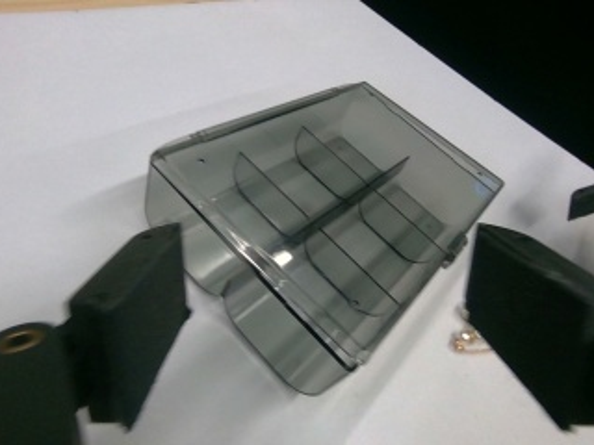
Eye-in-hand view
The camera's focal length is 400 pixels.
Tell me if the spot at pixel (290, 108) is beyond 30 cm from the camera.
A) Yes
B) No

B

